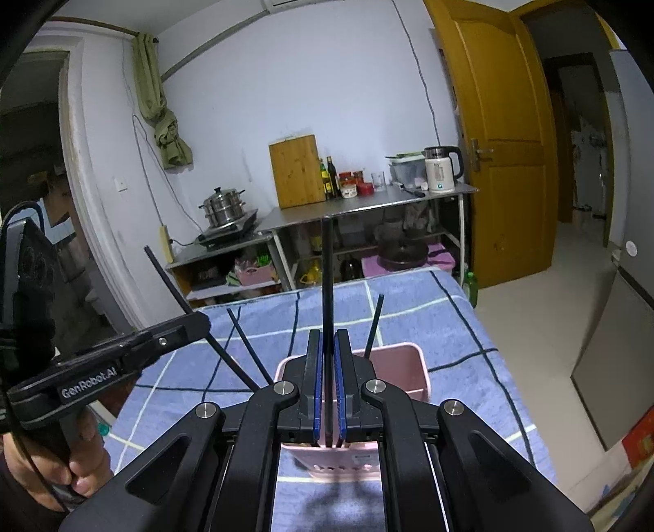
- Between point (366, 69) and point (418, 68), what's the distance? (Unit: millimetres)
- roughly 346 mm
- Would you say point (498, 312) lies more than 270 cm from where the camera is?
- no
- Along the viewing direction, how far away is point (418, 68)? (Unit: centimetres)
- roughly 113.1 cm
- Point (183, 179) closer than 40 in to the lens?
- no
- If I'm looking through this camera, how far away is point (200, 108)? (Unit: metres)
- roughly 1.300 m
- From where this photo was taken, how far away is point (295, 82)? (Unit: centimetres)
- roughly 124.6 cm
